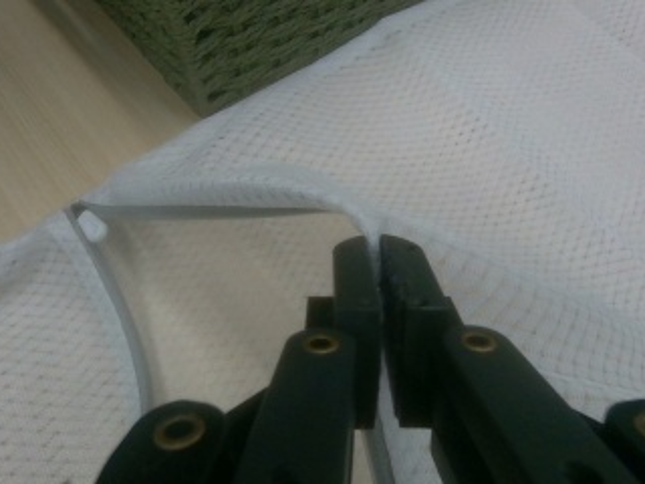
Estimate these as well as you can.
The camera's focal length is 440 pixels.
Q1. So how far away from us is the point at column 557, row 380 in this picture?
a) 4.8 inches b) 7.9 inches
A1. b)

Q2. I want to know how far the point at column 192, row 136 is from the camera.
a) 5.8 inches b) 10.0 inches
A2. b)

Q3. Distance, the point at column 192, row 136 to the point at column 123, row 349?
a) 4.8 inches b) 3.1 inches c) 1.3 inches d) 2.0 inches
A3. a)

Q4. is the point at column 434, row 35 more distant from the lens than the point at column 123, row 349
a) Yes b) No
A4. a)

